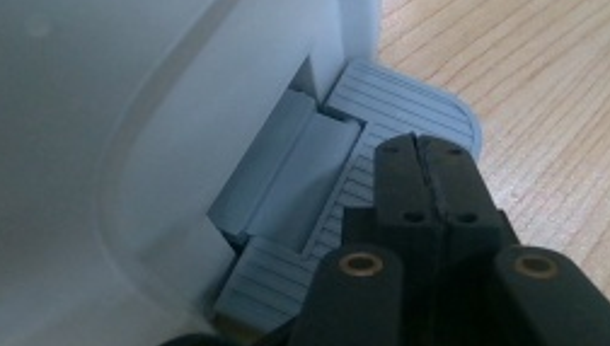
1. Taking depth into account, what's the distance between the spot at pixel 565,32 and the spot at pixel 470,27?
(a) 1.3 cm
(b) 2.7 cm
(b) 2.7 cm
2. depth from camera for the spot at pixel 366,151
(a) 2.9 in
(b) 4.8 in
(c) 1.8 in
(b) 4.8 in
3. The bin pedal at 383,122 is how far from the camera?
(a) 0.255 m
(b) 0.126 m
(b) 0.126 m
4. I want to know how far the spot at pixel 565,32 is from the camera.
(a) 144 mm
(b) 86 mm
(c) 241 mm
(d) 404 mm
(a) 144 mm
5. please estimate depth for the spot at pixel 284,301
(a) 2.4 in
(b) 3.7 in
(b) 3.7 in
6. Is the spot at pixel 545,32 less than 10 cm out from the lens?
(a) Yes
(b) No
(b) No
